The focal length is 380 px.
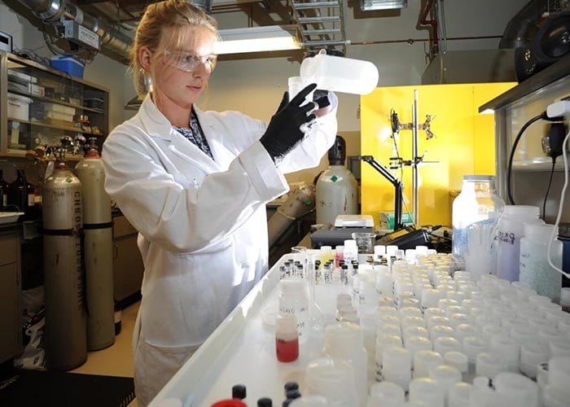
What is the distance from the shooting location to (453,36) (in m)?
3.52

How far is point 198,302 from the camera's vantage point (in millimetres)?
1087

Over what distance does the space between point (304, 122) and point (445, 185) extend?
194 cm

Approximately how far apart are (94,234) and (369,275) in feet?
7.31

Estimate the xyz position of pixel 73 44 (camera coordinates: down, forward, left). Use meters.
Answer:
(-1.35, 3.24, 1.79)

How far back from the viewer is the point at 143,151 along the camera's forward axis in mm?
1031

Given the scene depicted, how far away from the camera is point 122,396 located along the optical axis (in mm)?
1733

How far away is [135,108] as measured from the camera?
4.15m

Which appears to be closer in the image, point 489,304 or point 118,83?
point 489,304

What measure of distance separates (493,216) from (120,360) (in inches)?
90.2

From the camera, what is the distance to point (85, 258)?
8.34 ft

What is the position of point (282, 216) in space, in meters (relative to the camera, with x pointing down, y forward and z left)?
(0.12, 3.29, 0.02)

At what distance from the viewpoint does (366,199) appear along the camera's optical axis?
8.66ft

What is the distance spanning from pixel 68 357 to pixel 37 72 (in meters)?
2.09

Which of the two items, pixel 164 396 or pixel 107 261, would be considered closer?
pixel 164 396

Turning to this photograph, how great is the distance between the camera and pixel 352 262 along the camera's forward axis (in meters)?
1.13

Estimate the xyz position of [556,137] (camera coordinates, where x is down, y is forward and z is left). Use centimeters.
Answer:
(-18, 106, -75)

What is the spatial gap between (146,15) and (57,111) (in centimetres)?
240

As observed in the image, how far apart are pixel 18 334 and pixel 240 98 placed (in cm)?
274

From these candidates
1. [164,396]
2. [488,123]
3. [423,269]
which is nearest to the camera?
[164,396]

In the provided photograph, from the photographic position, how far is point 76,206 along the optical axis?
239cm

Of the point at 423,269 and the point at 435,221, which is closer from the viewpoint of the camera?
the point at 423,269

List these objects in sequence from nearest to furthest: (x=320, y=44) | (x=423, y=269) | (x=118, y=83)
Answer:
(x=423, y=269)
(x=320, y=44)
(x=118, y=83)
